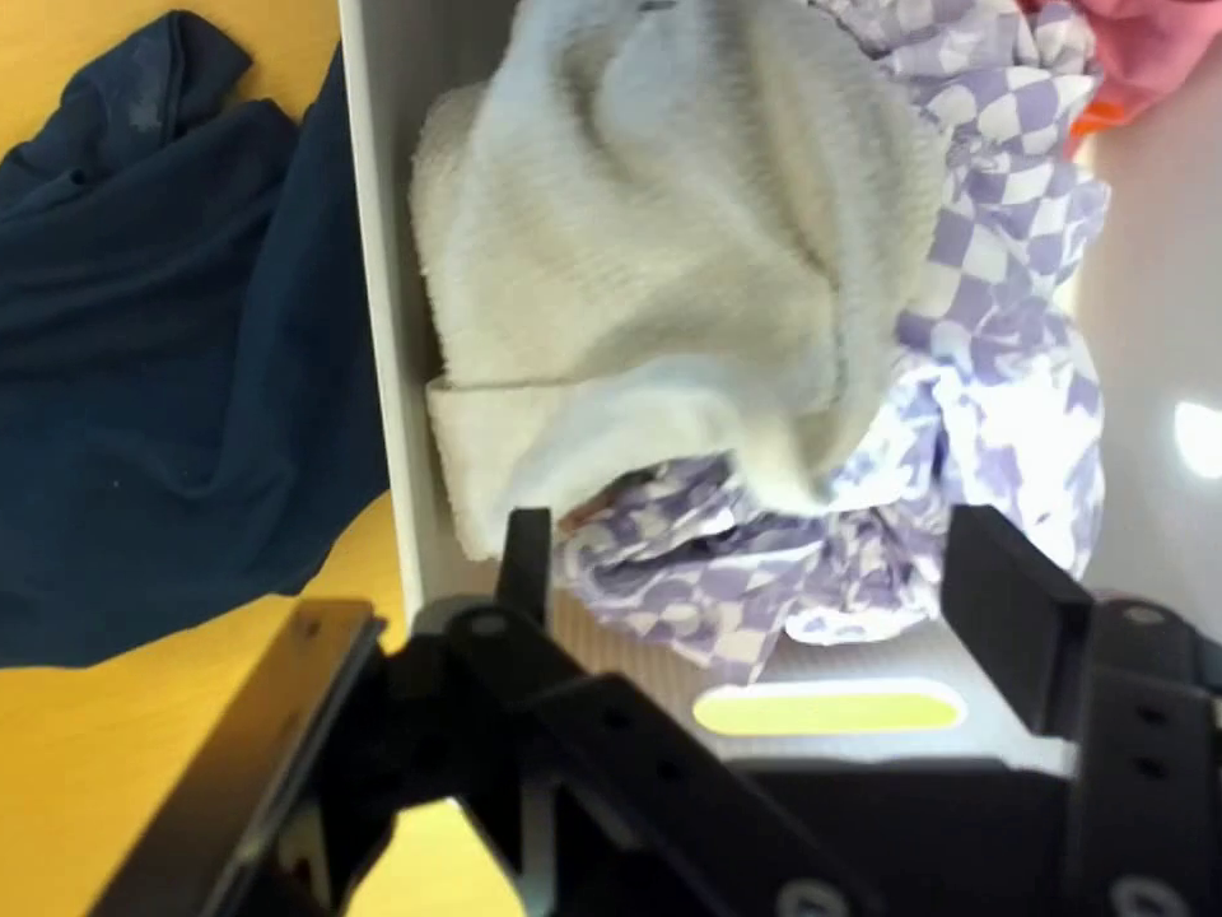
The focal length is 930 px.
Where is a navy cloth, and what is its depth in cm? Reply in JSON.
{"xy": [93, 335], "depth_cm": 38.4}
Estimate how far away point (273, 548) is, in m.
0.396
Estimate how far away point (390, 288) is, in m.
0.259
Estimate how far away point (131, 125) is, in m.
0.378
